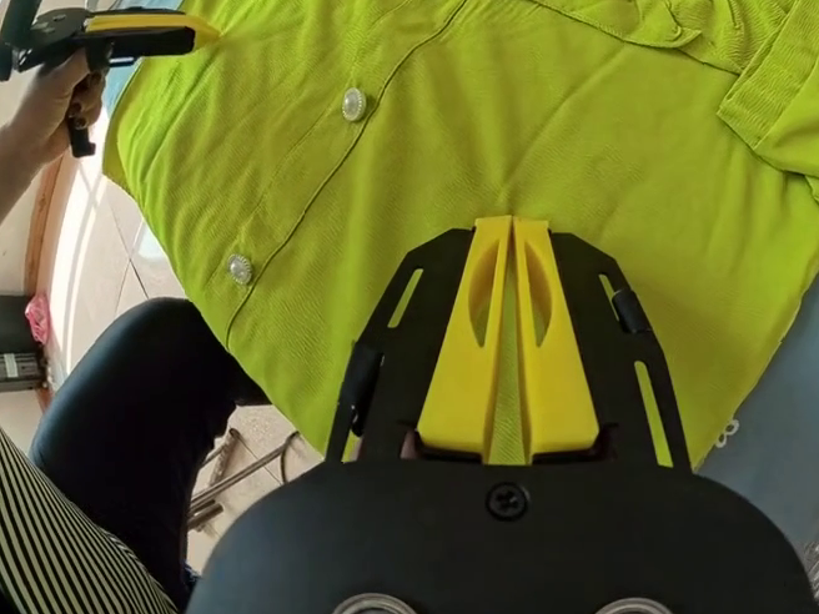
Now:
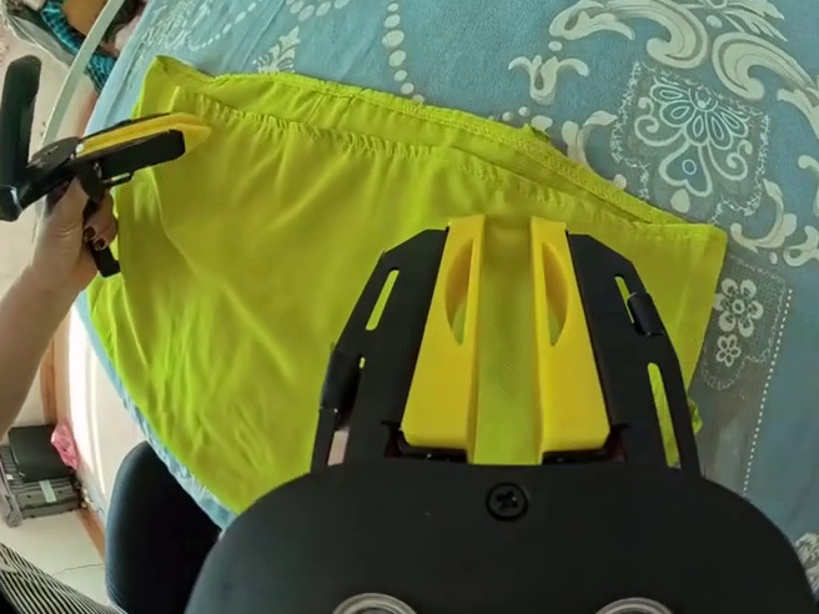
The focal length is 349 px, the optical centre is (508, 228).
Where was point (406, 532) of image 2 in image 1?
on the gripper
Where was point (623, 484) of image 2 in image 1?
on the gripper
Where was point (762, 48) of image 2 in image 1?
out of view
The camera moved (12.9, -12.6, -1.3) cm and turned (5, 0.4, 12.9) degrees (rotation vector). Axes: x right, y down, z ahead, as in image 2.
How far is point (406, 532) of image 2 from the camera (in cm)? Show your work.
In image 1: it moves with the camera, so can't triangulate
Depth ≈ 3.9 cm
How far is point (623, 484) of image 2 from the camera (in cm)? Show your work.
In image 1: it moves with the camera, so can't triangulate
Depth ≈ 4.6 cm
